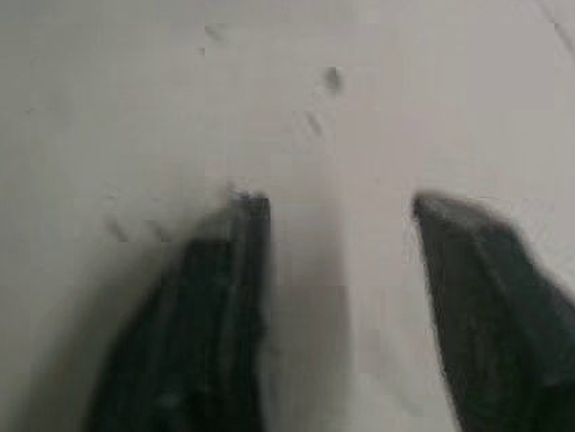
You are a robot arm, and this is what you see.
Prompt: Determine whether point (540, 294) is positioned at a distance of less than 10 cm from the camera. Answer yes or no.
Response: yes

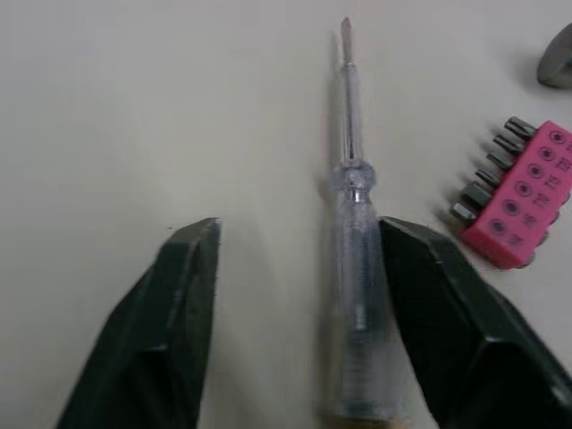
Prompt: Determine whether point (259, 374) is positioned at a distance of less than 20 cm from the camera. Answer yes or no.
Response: yes

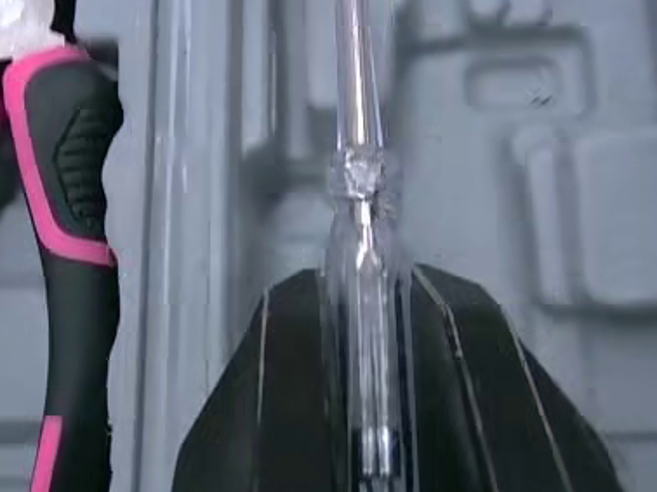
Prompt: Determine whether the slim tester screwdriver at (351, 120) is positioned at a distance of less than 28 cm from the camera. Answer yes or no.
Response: yes

